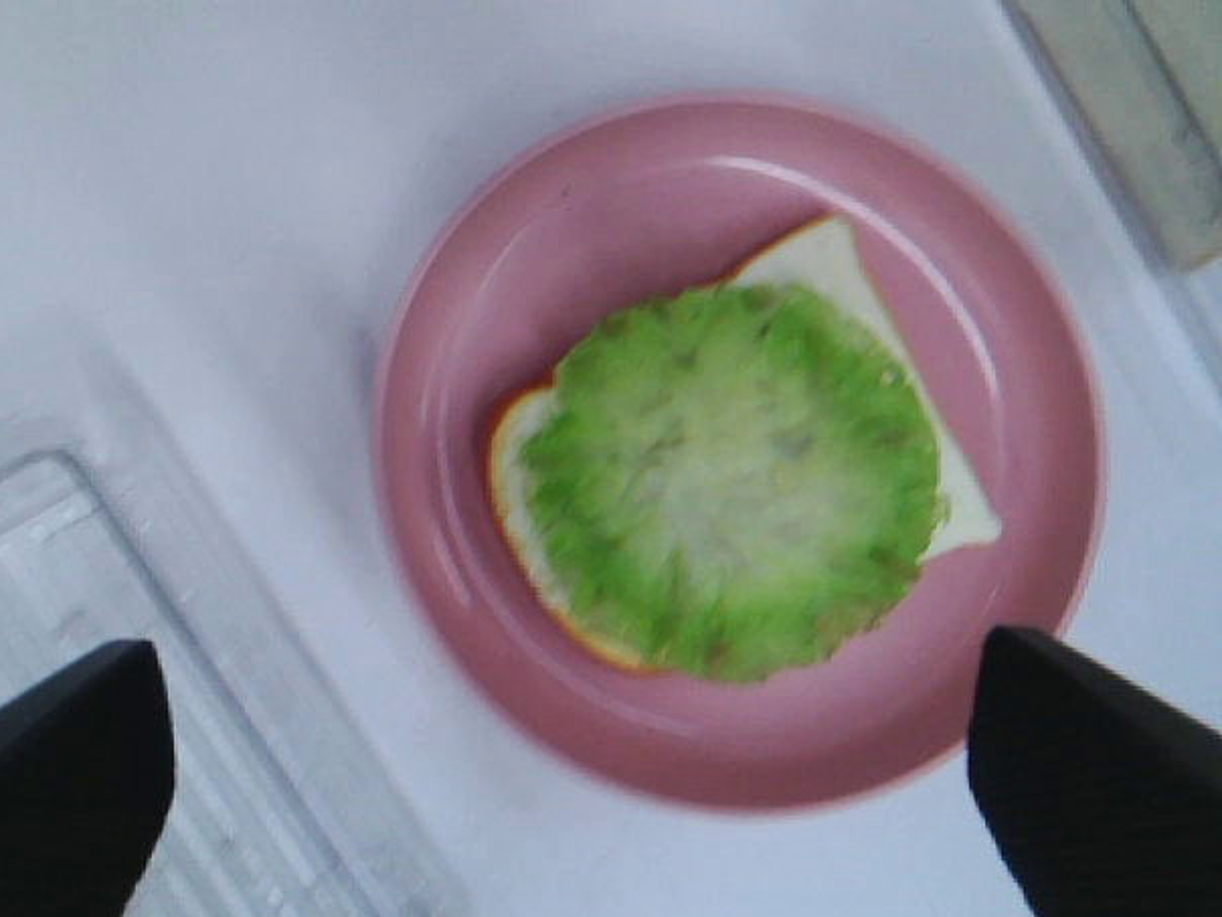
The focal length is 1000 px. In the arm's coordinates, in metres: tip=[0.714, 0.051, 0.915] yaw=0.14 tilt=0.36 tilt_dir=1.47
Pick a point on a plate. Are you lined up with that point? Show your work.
Plate: at (640, 203)
Going straight down, the gripper lands at: (507, 545)
Gap right in the picture: about 0.038 m
Gap up in the picture: about 0.100 m
Picture right, in the arm's axes = (cos(yaw), sin(yaw)) = (cos(0.14), sin(0.14)) = (0.990, 0.140)
Picture up, in the arm's axes = (-sin(yaw), cos(yaw)) = (-0.140, 0.990)
Move = gap right * picture right + gap up * picture up = 0.038 * (0.990, 0.140) + 0.100 * (-0.140, 0.990) = (0.024, 0.104) m
Goal = tip + move = (0.714, 0.051) + (0.024, 0.104) = (0.738, 0.155) m
Distance to move = sqrt(0.024^2 + 0.104^2) = 0.107 m
Lined up (within 0.02 m)? 0.107 >= 0.02, so no
